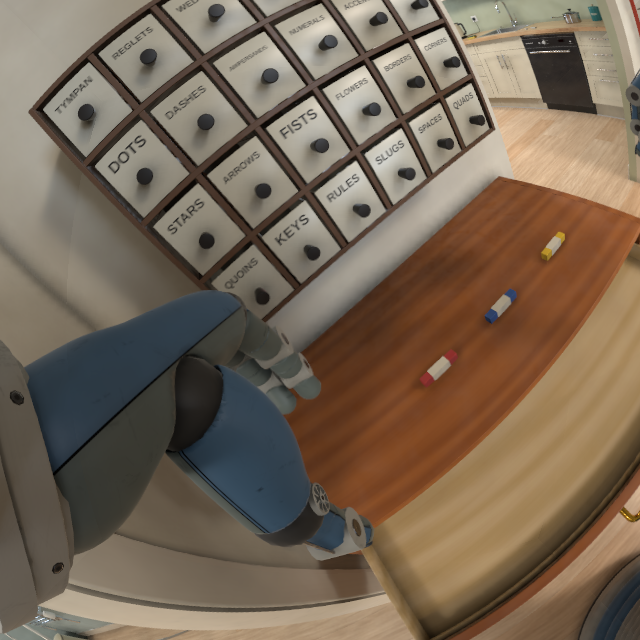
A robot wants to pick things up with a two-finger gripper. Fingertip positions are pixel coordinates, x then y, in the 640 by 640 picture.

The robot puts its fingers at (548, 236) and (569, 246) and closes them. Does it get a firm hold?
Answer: Yes

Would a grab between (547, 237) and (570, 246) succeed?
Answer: Yes

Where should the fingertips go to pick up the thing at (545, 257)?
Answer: [[539, 243], [568, 252]]

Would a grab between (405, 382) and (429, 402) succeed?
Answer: No

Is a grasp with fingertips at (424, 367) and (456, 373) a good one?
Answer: Yes

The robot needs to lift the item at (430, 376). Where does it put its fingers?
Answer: [[432, 362], [447, 376]]

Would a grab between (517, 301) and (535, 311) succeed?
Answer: No

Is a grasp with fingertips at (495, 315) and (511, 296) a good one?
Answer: No

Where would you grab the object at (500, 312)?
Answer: [[489, 301], [513, 315]]

